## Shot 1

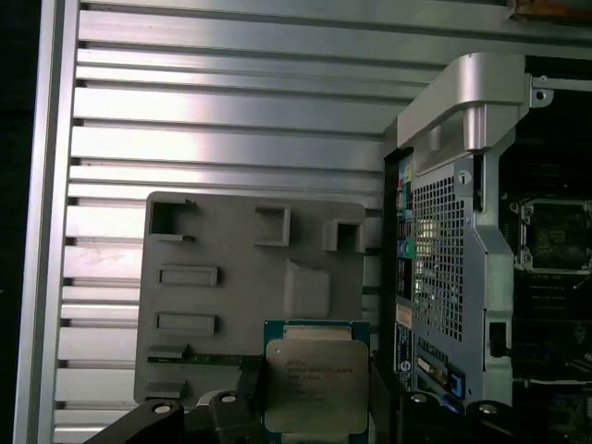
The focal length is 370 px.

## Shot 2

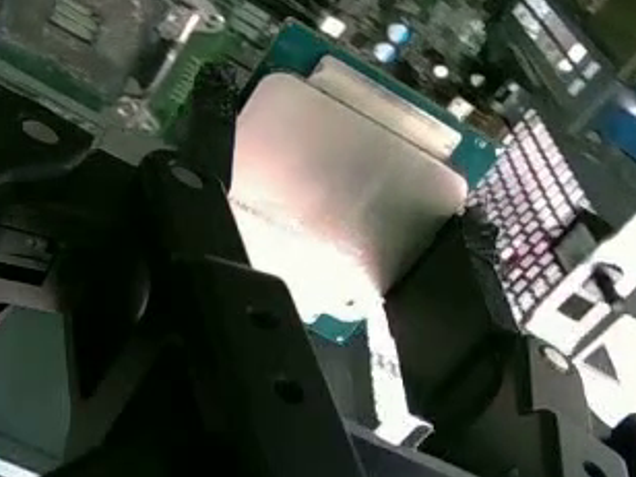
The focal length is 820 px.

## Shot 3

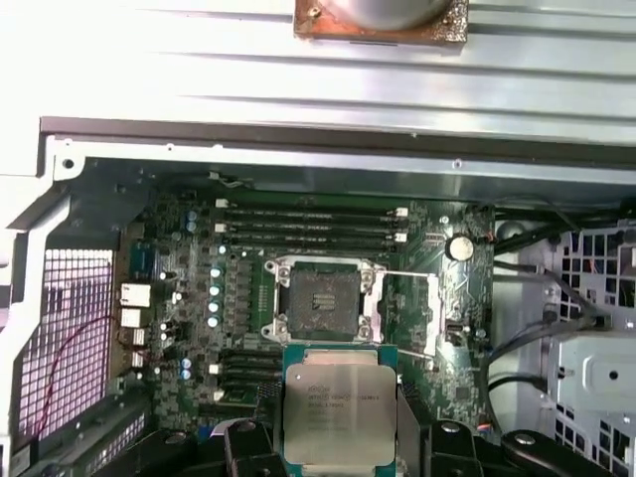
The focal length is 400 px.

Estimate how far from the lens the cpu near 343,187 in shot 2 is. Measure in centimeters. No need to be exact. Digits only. 14
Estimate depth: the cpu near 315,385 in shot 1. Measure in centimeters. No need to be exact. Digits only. 15
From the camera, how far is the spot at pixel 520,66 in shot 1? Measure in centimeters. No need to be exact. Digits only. 21
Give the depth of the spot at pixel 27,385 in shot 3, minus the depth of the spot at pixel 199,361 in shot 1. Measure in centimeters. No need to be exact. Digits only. -13
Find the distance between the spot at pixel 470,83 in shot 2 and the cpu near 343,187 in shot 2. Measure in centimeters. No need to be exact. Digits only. 21
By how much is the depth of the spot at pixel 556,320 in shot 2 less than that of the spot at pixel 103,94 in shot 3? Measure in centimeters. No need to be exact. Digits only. 14
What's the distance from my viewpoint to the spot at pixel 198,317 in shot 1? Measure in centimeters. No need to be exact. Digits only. 35
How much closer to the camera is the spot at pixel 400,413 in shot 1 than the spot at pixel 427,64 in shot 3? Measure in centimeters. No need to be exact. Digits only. 26
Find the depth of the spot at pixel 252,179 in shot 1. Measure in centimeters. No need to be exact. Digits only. 37
